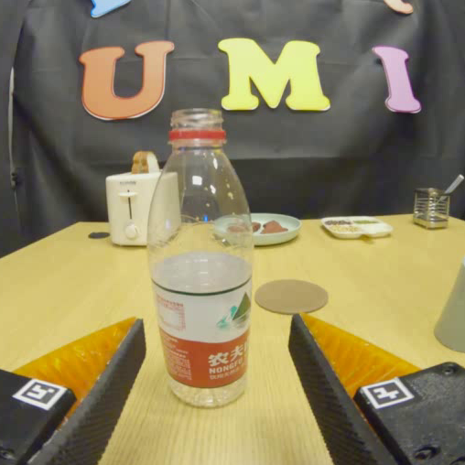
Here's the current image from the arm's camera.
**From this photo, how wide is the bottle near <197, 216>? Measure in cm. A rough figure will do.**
Edge to edge, the bottle near <197, 216> spans 6 cm.

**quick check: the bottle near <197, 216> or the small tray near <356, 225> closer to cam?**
Of the bottle near <197, 216> and the small tray near <356, 225>, the shallower in depth is the bottle.

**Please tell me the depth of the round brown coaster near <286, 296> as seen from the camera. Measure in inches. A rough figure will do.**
From where the picture was taken, the round brown coaster near <286, 296> is about 15 in away.

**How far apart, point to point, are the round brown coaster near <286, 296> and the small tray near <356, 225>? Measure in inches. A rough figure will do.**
A string stretched from the round brown coaster near <286, 296> to the small tray near <356, 225> would measure 16 in.

